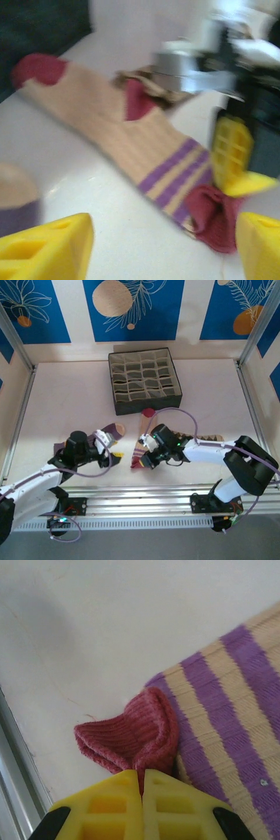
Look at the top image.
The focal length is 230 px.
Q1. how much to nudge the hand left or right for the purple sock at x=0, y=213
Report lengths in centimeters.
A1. Roughly 12.3 centimeters left.

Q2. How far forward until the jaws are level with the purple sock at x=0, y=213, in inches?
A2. 2.4 inches from the fingertips.

